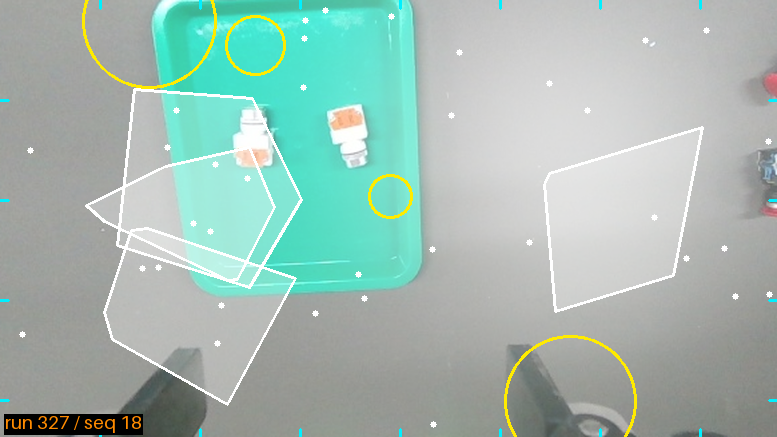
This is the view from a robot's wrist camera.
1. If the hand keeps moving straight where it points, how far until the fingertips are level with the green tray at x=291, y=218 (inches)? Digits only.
17.1
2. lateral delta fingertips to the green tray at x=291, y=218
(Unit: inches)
4.1 to the left
